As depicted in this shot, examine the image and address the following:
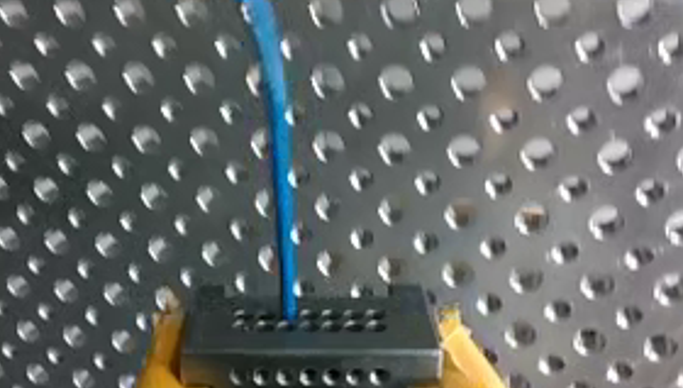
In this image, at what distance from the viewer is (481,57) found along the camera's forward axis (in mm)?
205

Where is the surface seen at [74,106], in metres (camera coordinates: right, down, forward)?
(-0.086, -0.028, 0.235)

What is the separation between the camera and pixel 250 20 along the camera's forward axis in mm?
211

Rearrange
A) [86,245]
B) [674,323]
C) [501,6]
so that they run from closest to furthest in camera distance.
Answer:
1. [501,6]
2. [674,323]
3. [86,245]

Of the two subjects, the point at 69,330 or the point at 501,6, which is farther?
the point at 69,330

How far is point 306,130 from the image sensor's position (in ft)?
0.73

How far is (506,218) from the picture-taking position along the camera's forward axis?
0.722ft

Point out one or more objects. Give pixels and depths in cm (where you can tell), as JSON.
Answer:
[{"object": "blue cable", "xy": [281, 135]}, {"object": "perforated counter", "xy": [630, 228], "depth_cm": 21.4}]

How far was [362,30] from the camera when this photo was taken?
0.21 metres

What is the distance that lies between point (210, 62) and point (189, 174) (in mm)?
38

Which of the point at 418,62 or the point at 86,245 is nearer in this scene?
the point at 418,62

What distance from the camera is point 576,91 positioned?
20.4 cm

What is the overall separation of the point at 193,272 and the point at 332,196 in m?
0.06

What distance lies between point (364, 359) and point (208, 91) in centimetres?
13.2

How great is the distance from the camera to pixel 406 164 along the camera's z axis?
220 mm

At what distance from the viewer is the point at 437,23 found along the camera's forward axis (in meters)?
0.20

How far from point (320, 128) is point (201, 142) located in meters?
0.04

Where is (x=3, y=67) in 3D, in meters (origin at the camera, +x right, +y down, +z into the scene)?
(-0.109, -0.041, 0.235)
